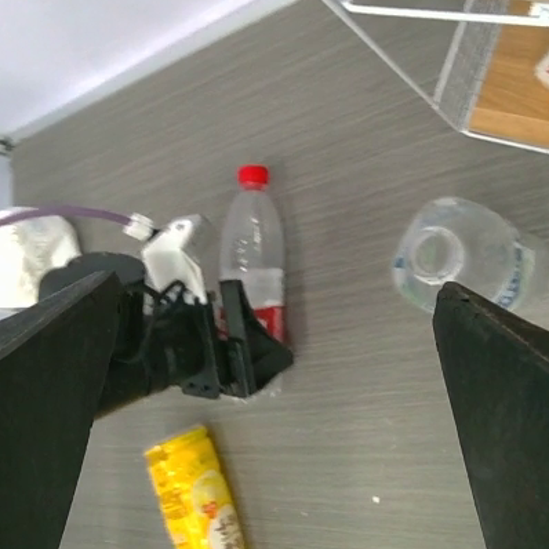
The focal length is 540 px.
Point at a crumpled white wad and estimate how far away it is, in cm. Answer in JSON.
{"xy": [13, 260], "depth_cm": 68.5}
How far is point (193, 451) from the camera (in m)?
0.544
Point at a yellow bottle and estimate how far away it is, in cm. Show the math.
Position in the image: (192, 494)
Endpoints: (161, 510), (231, 488)
Span in pixels = sqrt((231 - 161)**2 + (510 - 488)**2) = 73 px
Real span ~ 7.1 cm
Distance = focal length * real span / span in pixels = 540 * 7.1 / 73 = 52.5 cm
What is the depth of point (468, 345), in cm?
12.1
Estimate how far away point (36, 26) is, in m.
0.650
